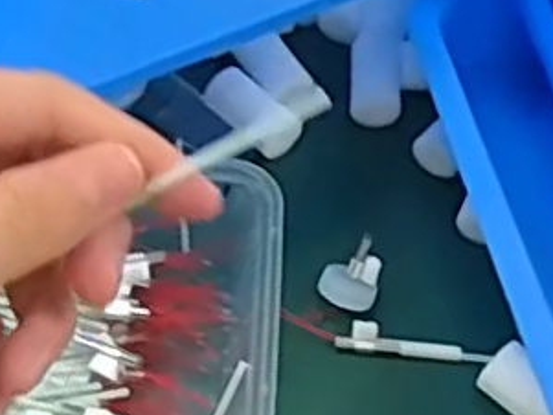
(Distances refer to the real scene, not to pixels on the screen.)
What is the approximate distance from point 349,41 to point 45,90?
0.281m

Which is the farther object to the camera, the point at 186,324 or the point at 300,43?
the point at 300,43

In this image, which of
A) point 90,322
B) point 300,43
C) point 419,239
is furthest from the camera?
point 300,43

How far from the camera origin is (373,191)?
17.21 inches

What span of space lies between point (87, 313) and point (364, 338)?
0.330 ft

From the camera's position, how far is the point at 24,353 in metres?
0.217

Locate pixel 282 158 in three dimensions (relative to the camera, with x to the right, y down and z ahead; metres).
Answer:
(0.002, -0.020, 0.441)

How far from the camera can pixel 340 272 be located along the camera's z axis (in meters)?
0.393

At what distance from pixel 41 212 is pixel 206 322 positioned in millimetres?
171

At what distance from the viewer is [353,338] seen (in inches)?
15.10

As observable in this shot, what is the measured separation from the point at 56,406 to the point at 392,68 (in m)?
0.215

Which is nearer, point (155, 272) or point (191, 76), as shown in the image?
point (155, 272)

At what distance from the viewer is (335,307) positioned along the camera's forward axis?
1.287 ft

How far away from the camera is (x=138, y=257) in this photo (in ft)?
1.192

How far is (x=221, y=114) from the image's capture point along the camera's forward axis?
1.472 feet

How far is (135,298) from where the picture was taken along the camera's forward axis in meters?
0.367

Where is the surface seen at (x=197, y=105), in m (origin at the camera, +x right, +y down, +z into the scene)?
(-0.033, -0.043, 0.449)

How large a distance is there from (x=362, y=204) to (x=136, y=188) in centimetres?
22.4

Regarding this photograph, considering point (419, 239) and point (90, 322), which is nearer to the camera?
point (90, 322)

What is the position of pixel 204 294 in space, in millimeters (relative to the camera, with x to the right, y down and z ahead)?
(-25, 30, 369)

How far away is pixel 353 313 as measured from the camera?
1.286 feet

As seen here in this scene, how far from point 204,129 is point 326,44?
7.3 centimetres

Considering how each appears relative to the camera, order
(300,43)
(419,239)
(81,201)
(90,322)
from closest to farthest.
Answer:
1. (81,201)
2. (90,322)
3. (419,239)
4. (300,43)
